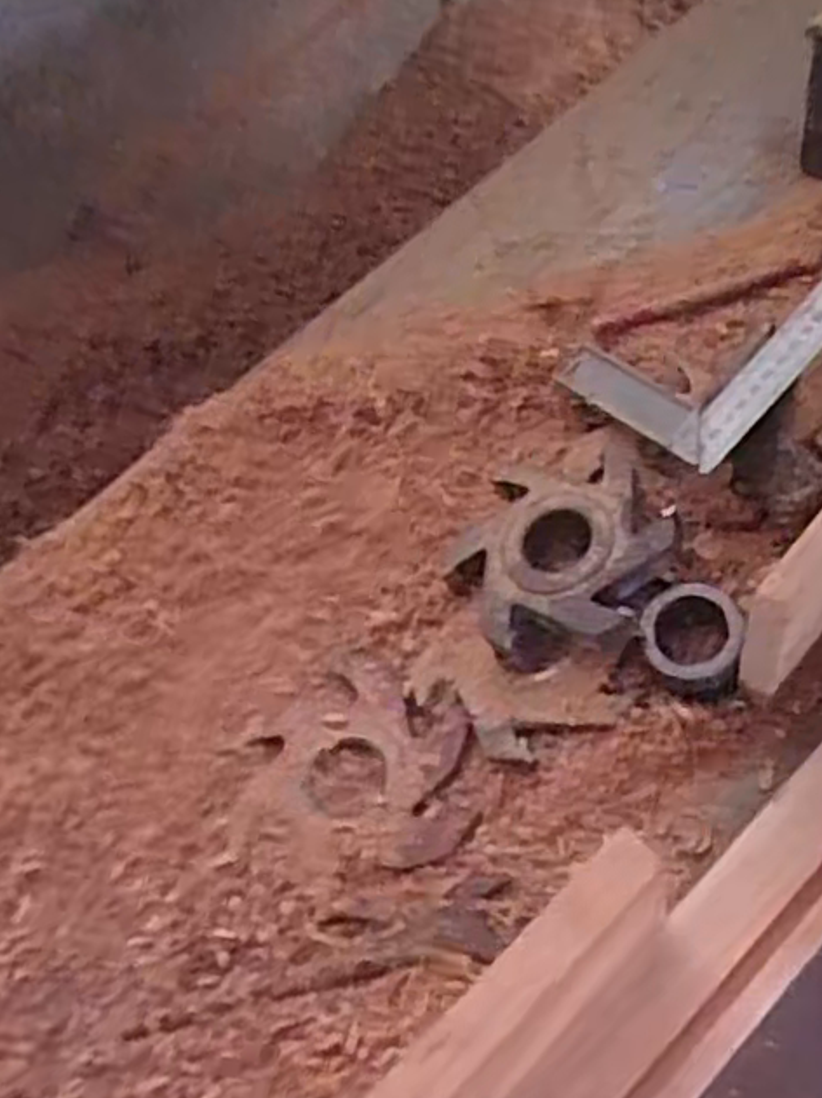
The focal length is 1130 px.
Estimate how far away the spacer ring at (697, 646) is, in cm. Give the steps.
Edges: (690, 581), (691, 698)
True span ~ 5.3 cm
Span in pixels = sqrt((691 - 690)**2 + (698 - 581)**2) = 117 px
Distance from the camera = focal length * true span / span in pixels = 1130 * 5.3 / 117 = 51.2 cm
